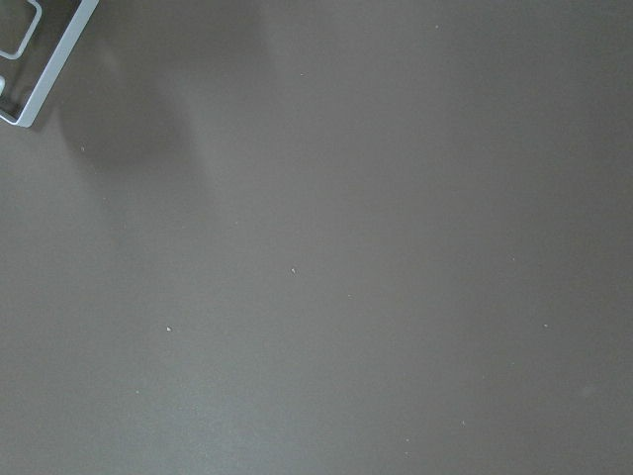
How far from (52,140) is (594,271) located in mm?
413

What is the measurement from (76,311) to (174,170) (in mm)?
138

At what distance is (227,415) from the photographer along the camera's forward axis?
0.361m

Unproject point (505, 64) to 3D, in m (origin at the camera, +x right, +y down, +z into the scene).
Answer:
(0.130, -0.121, 0.317)

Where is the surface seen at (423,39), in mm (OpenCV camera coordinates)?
(75, -140, 321)

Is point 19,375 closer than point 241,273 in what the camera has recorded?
No

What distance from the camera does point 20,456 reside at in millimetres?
382

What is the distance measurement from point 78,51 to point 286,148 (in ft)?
0.571

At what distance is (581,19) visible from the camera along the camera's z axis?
31.0 centimetres

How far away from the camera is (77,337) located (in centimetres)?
36.7

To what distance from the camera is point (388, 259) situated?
0.338 m

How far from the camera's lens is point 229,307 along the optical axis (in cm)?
35.2

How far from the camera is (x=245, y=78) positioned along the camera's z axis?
1.099 feet

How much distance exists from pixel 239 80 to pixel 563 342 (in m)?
0.302

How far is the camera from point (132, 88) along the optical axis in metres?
0.344

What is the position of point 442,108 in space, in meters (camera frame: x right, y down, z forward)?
(0.088, -0.093, 0.324)

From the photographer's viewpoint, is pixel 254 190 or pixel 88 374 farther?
pixel 88 374

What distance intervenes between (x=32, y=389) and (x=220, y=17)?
33.0 centimetres

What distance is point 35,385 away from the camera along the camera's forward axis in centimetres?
37.4

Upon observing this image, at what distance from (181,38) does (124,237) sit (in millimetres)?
156

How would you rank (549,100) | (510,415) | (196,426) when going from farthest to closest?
(196,426)
(510,415)
(549,100)

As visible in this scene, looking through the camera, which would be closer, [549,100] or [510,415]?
[549,100]

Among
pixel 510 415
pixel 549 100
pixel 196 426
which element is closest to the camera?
pixel 549 100
